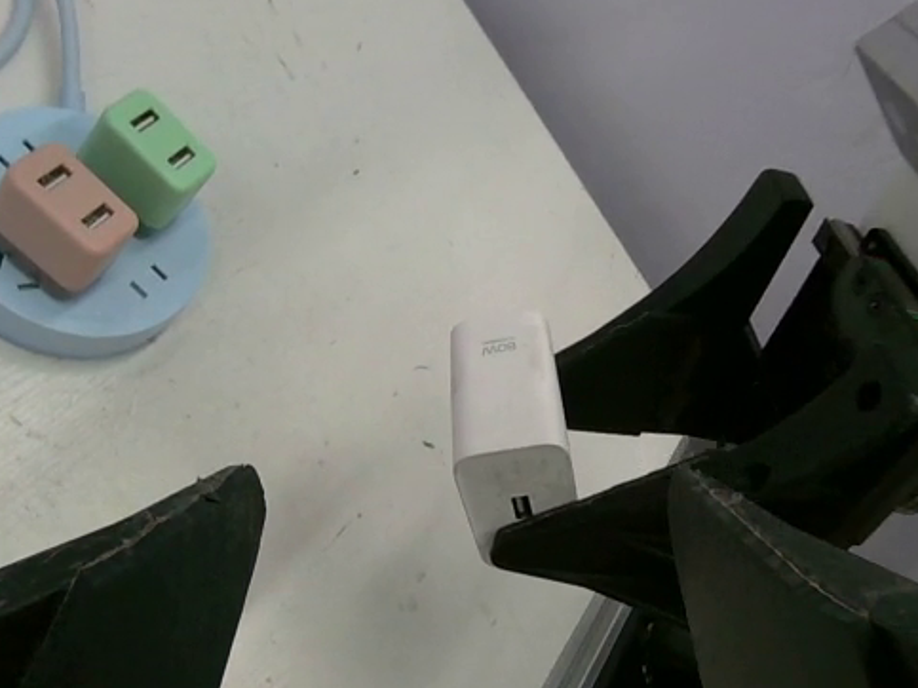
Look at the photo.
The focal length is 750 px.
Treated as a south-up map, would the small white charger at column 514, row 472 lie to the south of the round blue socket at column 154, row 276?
No

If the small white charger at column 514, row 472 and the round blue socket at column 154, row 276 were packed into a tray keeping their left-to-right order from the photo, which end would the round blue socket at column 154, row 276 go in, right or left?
Left

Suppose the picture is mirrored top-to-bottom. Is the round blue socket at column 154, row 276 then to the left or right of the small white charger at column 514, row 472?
Left

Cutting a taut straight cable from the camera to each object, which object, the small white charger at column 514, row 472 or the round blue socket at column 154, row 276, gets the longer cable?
The round blue socket

